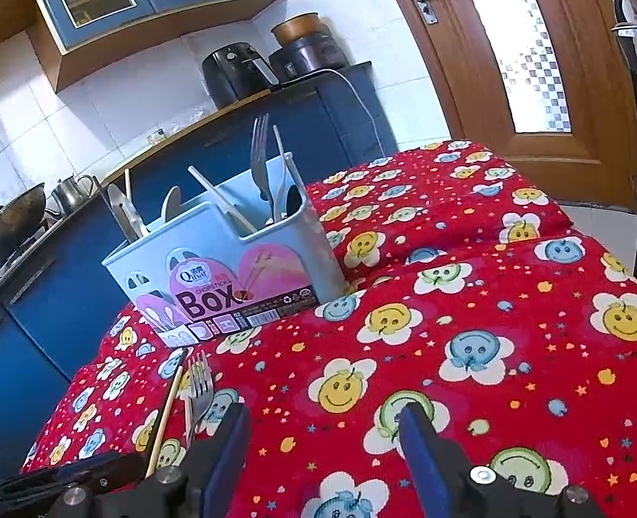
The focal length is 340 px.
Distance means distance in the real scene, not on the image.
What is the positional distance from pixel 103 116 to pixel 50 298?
33.69 inches

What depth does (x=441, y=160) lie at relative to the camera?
42.1 cm

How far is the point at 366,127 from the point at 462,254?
131.4 cm

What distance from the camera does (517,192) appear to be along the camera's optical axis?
274 mm

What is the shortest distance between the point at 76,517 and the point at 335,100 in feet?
4.670

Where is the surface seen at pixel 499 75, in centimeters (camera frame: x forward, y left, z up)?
(109.2, -70.2, 77.8)

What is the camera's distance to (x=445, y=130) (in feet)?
4.602

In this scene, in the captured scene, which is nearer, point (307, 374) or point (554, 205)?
point (307, 374)

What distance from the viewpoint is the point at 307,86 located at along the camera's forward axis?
1.170m

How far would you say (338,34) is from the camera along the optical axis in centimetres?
137.7

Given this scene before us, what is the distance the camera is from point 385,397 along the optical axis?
0.155 meters

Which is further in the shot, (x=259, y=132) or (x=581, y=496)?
(x=259, y=132)

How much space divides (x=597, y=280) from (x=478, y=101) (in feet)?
4.474

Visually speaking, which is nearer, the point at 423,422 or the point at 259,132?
the point at 423,422

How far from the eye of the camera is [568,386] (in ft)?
0.370

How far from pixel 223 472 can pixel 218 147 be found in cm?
98.0

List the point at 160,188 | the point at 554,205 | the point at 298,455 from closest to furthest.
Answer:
the point at 298,455 < the point at 554,205 < the point at 160,188

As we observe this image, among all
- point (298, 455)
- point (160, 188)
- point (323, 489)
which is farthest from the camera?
point (160, 188)

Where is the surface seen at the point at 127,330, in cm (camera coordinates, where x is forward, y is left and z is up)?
(39.2, 25.2, -8.4)

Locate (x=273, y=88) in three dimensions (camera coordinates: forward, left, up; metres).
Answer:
(1.067, 0.151, 0.596)

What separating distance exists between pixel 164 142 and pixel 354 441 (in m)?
0.873

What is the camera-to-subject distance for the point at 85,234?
26.74 inches

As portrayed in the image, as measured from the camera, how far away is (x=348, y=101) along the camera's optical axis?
1334mm
